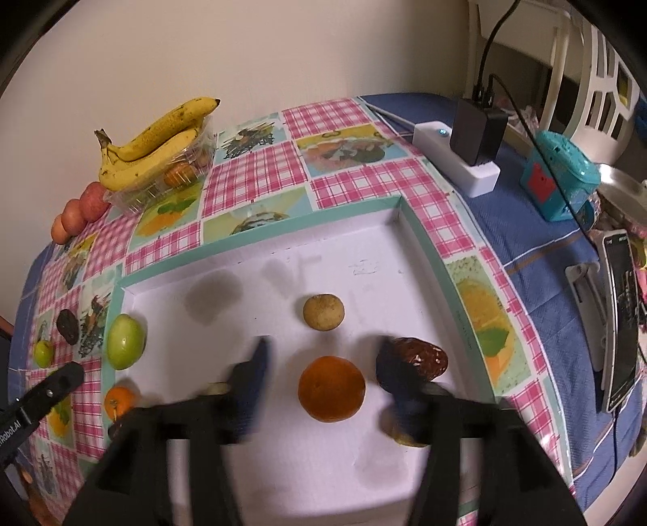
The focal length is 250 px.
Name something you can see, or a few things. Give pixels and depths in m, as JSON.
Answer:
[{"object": "orange", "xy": [332, 388], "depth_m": 0.120}, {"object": "white tray", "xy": [260, 246], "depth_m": 0.200}]

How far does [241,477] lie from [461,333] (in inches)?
6.96

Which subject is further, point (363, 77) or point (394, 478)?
point (363, 77)

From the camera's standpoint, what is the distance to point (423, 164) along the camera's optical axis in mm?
230

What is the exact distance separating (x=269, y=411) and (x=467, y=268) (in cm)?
18.4

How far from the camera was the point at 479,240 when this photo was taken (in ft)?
0.62

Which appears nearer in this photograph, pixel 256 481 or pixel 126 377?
pixel 256 481

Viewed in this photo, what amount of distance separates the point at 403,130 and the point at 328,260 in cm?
23.8

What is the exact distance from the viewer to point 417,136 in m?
0.25

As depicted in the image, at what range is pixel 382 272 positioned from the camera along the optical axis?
18.4 cm

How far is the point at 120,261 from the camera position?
0.24 m

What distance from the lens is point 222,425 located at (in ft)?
0.22

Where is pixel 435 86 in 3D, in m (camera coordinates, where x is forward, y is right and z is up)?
(0.356, 0.232, 0.393)

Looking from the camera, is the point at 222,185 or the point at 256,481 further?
the point at 222,185

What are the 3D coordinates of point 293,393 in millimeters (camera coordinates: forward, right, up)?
(150, -19, -76)

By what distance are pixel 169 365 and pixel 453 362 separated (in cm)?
21.8

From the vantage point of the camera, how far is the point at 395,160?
238 mm

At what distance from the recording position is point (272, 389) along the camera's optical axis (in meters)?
0.15
